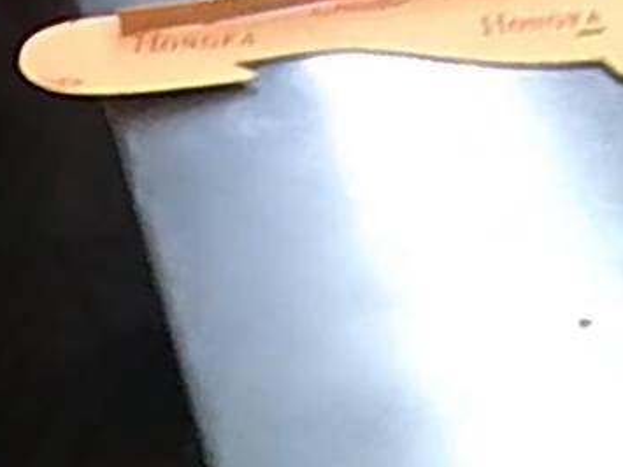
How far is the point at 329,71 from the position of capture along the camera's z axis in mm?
413

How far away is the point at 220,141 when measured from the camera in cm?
38.4

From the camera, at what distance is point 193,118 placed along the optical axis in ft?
1.28

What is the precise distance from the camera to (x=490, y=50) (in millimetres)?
423

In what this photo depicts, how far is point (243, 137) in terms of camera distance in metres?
0.39

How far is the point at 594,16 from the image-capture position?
0.43 metres

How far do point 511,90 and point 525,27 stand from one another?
0.04m

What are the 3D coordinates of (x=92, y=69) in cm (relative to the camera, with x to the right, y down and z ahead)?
(-7.8, -5.8, 39.8)

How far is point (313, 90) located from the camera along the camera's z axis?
40.6cm

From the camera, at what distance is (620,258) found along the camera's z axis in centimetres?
34.6

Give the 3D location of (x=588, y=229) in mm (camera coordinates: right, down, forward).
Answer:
(84, -1, 358)

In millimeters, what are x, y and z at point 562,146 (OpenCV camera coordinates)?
(82, -28, 390)

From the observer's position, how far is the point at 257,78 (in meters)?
0.41
